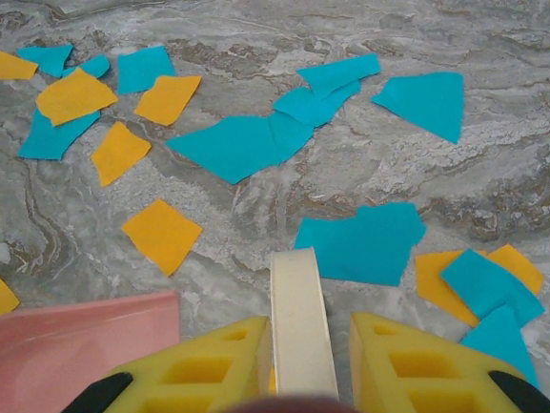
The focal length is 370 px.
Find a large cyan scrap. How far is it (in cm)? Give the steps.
Pixel: (366, 240)
Edges: (295, 244), (416, 244)
Size in pixels = 416 − 295 = 121 px
True size ≈ 8.6 cm
Depth = focal length × true size / size in pixels = 370 × 8.6 / 121 = 26.3 cm
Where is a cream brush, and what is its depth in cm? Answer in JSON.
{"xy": [298, 320], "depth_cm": 15.2}
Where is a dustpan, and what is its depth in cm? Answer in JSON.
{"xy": [85, 344], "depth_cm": 25.0}
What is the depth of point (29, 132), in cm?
34.4
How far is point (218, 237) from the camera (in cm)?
27.7
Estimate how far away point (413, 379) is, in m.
0.061
